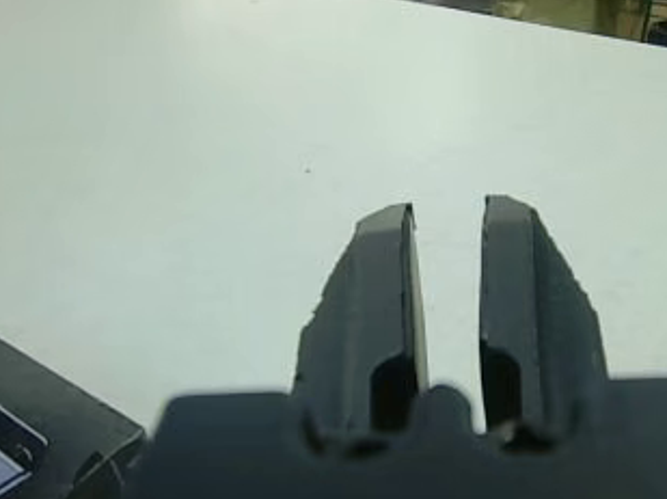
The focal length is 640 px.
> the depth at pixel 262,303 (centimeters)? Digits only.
27.8
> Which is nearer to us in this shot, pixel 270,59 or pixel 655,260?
pixel 655,260
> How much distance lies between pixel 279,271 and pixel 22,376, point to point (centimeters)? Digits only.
10.8
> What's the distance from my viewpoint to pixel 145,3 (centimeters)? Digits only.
75.5
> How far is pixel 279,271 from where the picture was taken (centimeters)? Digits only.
29.6
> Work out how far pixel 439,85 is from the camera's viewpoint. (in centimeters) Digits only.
49.4
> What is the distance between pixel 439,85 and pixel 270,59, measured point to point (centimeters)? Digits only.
15.6
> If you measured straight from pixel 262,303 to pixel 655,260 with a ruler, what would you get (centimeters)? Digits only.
17.9
